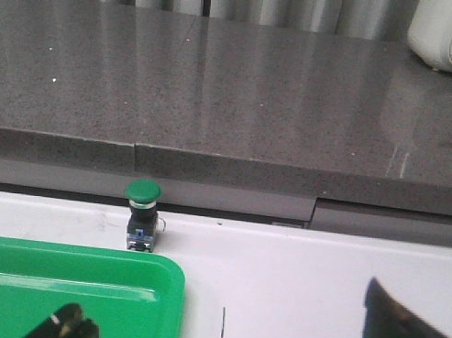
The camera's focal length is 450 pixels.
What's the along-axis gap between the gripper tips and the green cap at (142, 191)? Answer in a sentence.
The remaining forward travel before the fingers are even with the green cap at (142, 191) is 35.9 cm.
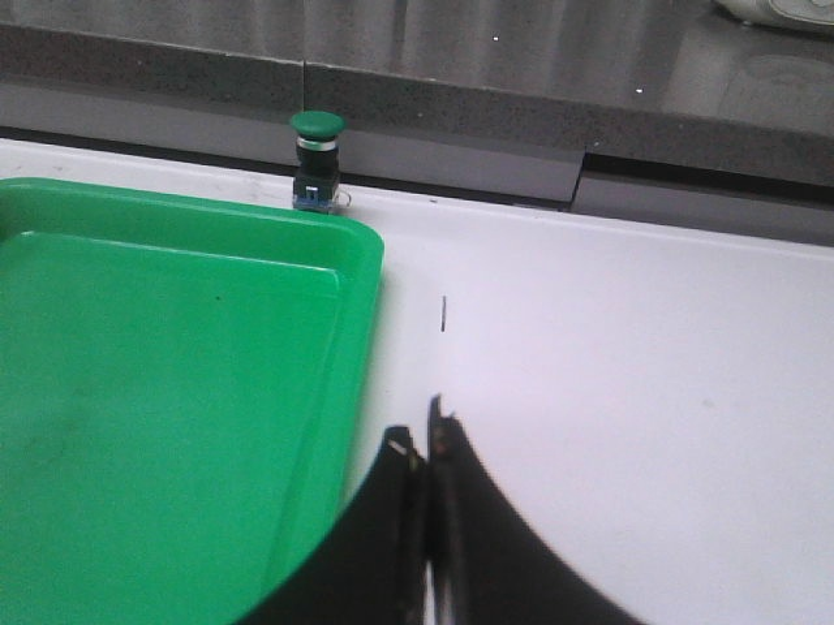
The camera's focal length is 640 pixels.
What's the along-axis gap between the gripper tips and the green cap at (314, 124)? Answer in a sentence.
The remaining forward travel before the fingers are even with the green cap at (314, 124) is 35.6 cm.
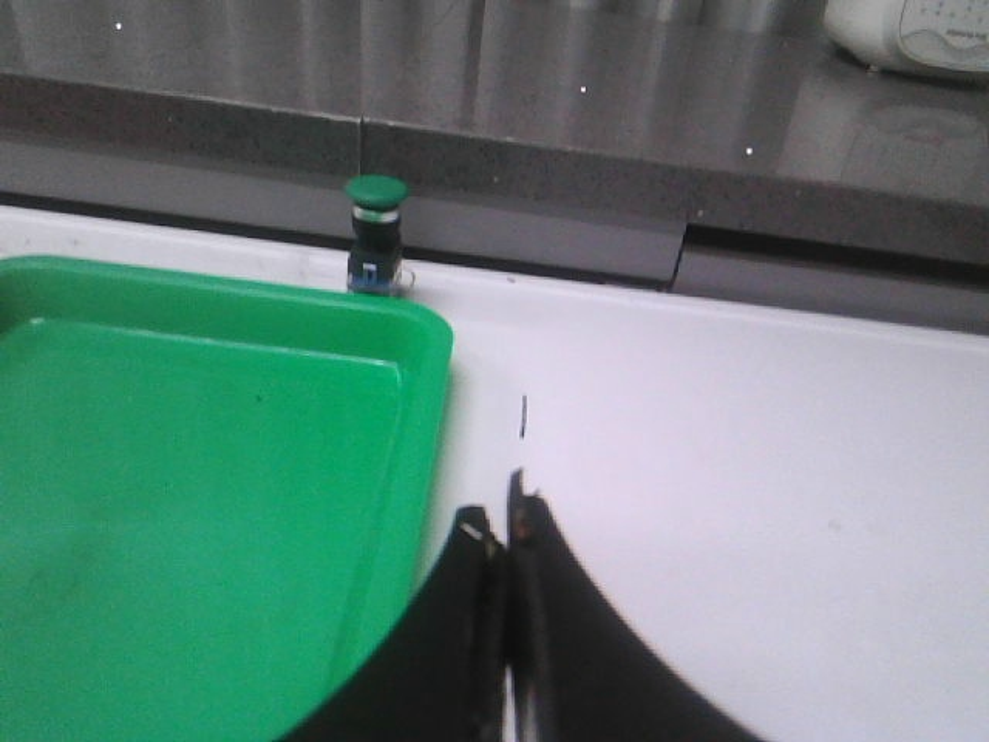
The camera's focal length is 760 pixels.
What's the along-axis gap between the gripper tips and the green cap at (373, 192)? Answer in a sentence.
The remaining forward travel before the fingers are even with the green cap at (373, 192) is 35.4 cm.
